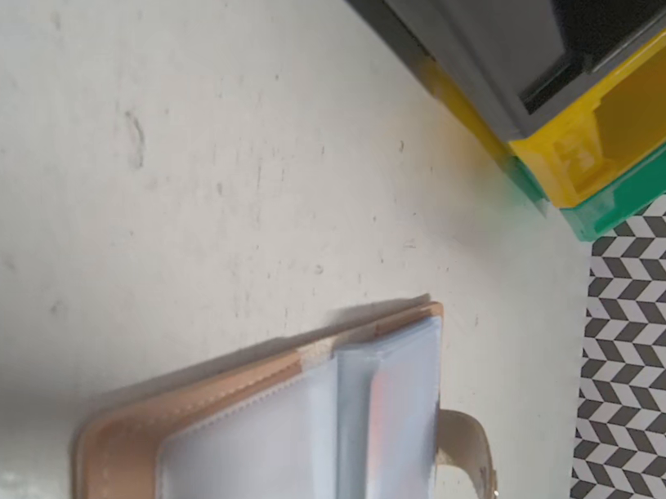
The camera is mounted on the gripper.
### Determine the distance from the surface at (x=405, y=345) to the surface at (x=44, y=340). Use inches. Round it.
5 inches

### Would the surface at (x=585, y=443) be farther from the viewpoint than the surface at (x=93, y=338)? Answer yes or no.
yes

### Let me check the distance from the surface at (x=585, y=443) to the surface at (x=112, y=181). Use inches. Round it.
35 inches

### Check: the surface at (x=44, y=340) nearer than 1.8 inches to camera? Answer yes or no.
no

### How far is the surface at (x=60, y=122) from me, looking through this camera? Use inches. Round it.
3 inches

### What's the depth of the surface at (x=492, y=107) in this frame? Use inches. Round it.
7 inches

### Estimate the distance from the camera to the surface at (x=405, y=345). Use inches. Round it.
7 inches

